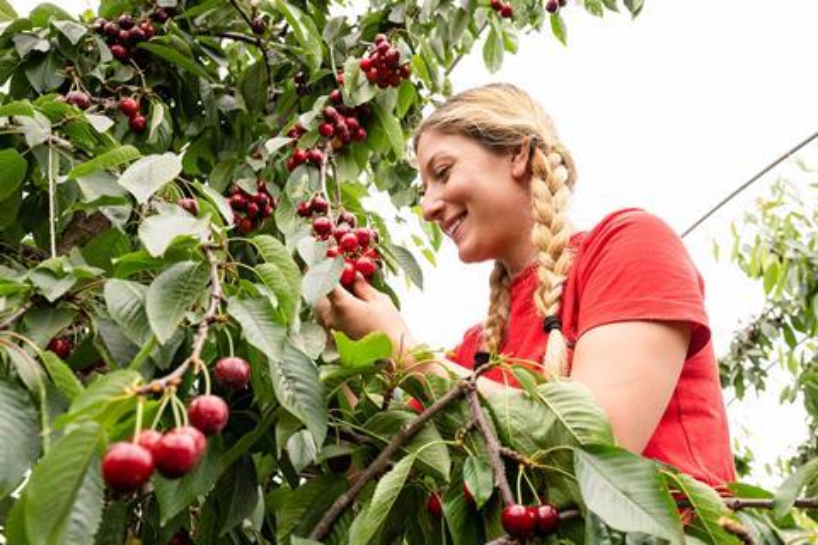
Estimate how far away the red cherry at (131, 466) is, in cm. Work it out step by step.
Edge pixels: (101, 466), (154, 466)
Actual size ≈ 3.4 cm
Size in the image = 154 - 101 = 53 px
Focal length ≈ 940 px
Depth = focal length * actual size / size in the image = 940 * 3.4 / 53 = 60.3 cm
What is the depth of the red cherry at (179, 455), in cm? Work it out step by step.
Edge pixels: (153, 452), (203, 452)
Actual size ≈ 3.3 cm
Size in the image = 203 - 153 = 50 px
Depth = focal length * actual size / size in the image = 940 * 3.3 / 50 = 62.0 cm
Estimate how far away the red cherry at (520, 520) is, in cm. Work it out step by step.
Edge pixels: (501, 519), (536, 519)
Actual size ≈ 3.2 cm
Size in the image = 536 - 501 = 35 px
Depth = focal length * actual size / size in the image = 940 * 3.2 / 35 = 85.9 cm
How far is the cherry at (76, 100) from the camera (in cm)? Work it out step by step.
Edge pixels: (66, 94), (91, 105)
Actual size ≈ 5.0 cm
Size in the image = sqrt((91 - 66)^2 + (105 - 94)^2) = 27 px
Depth = focal length * actual size / size in the image = 940 * 5.0 / 27 = 174.1 cm
